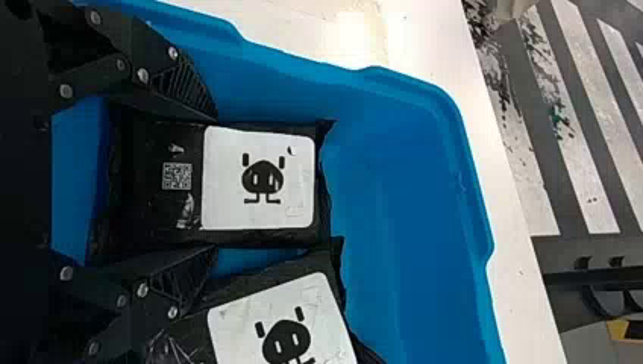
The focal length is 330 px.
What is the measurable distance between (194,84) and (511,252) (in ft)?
1.080

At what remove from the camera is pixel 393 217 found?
0.830 feet

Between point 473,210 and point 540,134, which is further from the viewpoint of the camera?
point 540,134

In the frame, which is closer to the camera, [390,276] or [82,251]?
[82,251]

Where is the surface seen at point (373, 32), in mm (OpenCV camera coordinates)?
(50, -154, 341)

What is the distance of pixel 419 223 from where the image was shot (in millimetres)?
236

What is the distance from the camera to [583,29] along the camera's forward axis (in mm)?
3065

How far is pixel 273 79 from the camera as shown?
7.47 inches

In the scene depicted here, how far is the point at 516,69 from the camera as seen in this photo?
2.171 m

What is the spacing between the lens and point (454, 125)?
0.231 metres

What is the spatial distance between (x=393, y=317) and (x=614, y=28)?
4.835 m

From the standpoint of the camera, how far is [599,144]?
7.871ft

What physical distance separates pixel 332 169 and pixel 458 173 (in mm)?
90

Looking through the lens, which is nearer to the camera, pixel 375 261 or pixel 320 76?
pixel 320 76

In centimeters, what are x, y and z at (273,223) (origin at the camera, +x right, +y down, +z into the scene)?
(-3.1, 2.5, 19.3)

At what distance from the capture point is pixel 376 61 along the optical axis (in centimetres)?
32.8

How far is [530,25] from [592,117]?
0.857m

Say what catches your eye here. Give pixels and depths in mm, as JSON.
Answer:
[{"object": "packet", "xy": [258, 178], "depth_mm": 191}]
